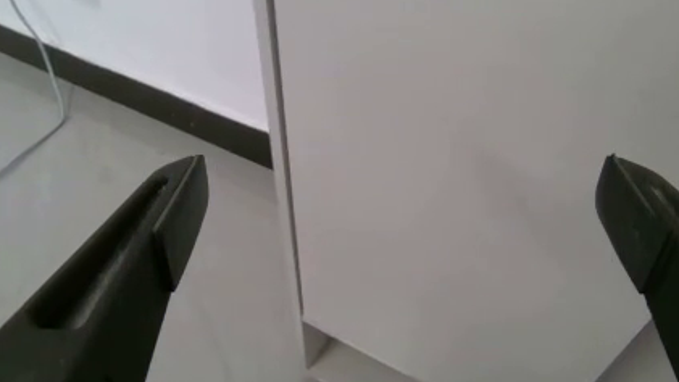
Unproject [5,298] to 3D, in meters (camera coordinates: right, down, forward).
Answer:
(-0.470, 0.153, 0.759)

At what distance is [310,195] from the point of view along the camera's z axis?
40.9cm

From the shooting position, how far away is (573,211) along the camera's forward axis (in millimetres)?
295

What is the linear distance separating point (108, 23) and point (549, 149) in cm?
82.7

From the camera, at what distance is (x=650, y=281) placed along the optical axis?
4.01 inches

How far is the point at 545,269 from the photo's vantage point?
1.102 feet

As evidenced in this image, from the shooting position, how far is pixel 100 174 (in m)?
0.906

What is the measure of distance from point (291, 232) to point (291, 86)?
0.155m

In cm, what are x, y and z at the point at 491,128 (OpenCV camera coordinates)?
(8.3, -3.5, 28.7)

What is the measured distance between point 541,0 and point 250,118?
2.212ft

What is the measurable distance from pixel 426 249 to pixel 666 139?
183 millimetres

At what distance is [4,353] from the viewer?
0.237 feet

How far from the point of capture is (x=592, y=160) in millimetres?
267

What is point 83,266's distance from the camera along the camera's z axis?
86 millimetres

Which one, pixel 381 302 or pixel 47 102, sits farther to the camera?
pixel 47 102

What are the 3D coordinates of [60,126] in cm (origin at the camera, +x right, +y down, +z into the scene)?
(-50.7, -11.7, 98.2)

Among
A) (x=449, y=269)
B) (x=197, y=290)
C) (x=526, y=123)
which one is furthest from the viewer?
(x=197, y=290)

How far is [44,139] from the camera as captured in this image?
3.155ft

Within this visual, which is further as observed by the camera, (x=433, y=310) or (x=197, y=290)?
(x=197, y=290)

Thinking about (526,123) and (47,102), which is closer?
(526,123)

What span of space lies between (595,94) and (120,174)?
32.45 inches

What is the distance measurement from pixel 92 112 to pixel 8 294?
37.9 centimetres

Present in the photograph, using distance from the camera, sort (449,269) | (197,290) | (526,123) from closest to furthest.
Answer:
1. (526,123)
2. (449,269)
3. (197,290)
